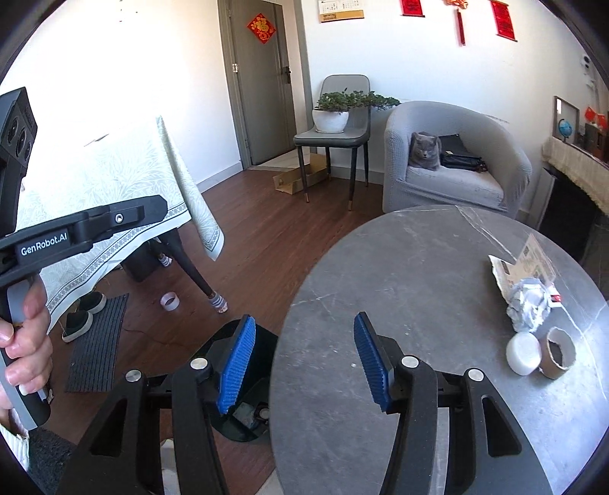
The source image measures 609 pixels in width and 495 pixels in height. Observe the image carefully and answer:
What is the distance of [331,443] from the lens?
0.360ft

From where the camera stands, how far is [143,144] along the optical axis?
1.269 ft

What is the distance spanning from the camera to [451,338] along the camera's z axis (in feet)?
0.506

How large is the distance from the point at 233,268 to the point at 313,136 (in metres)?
0.859

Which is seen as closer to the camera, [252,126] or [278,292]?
[278,292]

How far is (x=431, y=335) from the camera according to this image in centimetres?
16.0

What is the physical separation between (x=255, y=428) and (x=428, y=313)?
577 millimetres

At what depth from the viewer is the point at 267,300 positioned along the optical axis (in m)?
0.884

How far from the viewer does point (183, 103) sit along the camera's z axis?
143.4cm

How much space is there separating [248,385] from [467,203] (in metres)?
1.084

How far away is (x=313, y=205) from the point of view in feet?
4.771

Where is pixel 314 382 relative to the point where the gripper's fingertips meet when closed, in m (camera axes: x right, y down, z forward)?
(0.007, 0.051, 0.017)

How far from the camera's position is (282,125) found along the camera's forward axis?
2394 millimetres

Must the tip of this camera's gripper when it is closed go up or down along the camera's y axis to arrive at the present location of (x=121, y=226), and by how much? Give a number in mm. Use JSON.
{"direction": "up", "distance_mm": 53}

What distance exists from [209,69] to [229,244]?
168.0cm

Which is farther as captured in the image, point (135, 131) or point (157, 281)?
point (157, 281)

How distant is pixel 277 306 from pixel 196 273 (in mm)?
319

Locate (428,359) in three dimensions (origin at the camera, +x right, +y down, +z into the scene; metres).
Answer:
(0.093, 0.077, 0.145)

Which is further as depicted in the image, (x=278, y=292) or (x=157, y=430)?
(x=278, y=292)

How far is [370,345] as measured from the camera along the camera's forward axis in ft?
0.283

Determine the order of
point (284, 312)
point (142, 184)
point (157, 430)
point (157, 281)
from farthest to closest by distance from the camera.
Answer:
point (157, 281)
point (284, 312)
point (142, 184)
point (157, 430)

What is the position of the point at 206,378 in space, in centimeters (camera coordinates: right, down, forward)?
(-3.3, 4.2, 6.8)

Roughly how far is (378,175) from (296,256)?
3.155ft

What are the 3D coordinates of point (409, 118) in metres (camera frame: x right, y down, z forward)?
(0.517, -0.676, 0.914)

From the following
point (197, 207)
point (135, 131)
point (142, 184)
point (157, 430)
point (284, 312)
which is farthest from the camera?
point (284, 312)

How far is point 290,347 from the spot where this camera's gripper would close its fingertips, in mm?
54

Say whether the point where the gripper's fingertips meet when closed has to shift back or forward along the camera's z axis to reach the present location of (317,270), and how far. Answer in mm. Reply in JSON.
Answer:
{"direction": "forward", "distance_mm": 105}
